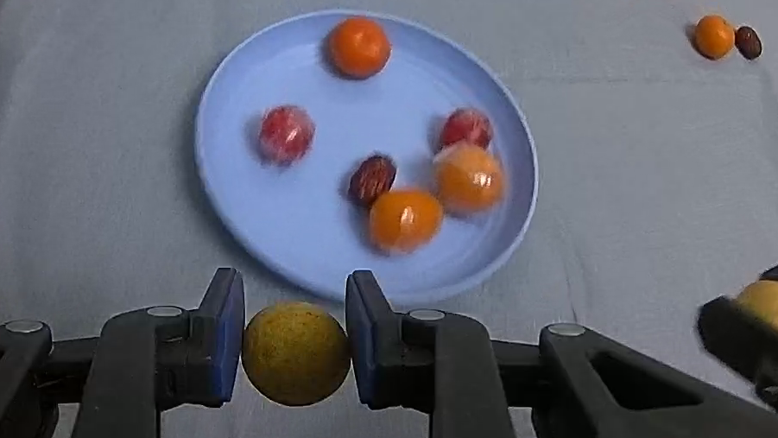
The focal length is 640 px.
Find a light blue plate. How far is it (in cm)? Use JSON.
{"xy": [230, 105], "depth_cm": 36.9}
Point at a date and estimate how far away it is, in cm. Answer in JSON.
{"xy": [749, 42], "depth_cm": 46.9}
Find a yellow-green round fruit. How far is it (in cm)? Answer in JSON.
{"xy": [295, 353], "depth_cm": 12.3}
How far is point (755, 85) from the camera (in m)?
0.45
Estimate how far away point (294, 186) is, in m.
0.35
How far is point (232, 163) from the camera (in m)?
0.35
